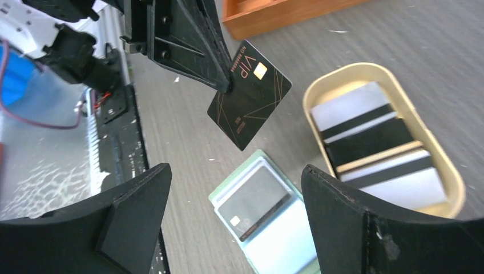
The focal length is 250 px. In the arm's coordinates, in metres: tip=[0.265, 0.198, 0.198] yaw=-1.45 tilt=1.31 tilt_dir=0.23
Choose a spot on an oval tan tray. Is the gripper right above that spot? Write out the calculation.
Oval tan tray: pixel (358, 73)
Going straight down, the gripper lands at: (290, 209)
Offset right in the picture ≈ 0.103 m
Offset up in the picture ≈ 0.153 m
Picture right, in the arm's axes = (cos(yaw), sin(yaw)) = (cos(-1.45), sin(-1.45)) = (0.121, -0.993)
Picture up, in the arm's axes = (-sin(yaw), cos(yaw)) = (0.993, 0.121)
Move = offset right × picture right + offset up × picture up = 0.103 × (0.121, -0.993) + 0.153 × (0.993, 0.121) = (0.164, -0.084) m
New position = tip + move = (0.265, 0.198) + (0.164, -0.084) = (0.429, 0.114) m
Distance to move = √(0.164² + (-0.084)²) = 0.184 m
Lined up (within 0.02 m)? 0.184 ≥ 0.02, so no
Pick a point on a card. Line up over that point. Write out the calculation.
Card: pixel (241, 109)
Going straight down, the gripper lands at: (290, 209)
Offset right in the picture ≈ -0.010 m
Offset up in the picture ≈ 0.066 m
Picture right, in the arm's axes = (cos(yaw), sin(yaw)) = (cos(-1.45), sin(-1.45)) = (0.121, -0.993)
Picture up, in the arm's axes = (-sin(yaw), cos(yaw)) = (0.993, 0.121)
Move = offset right × picture right + offset up × picture up = -0.010 × (0.121, -0.993) + 0.066 × (0.993, 0.121) = (0.064, 0.018) m
New position = tip + move = (0.265, 0.198) + (0.064, 0.018) = (0.329, 0.216) m
Distance to move = √(0.064² + 0.018²) = 0.066 m
Lined up to begin with (within 0.02 m)? 0.066 ≥ 0.02, so no
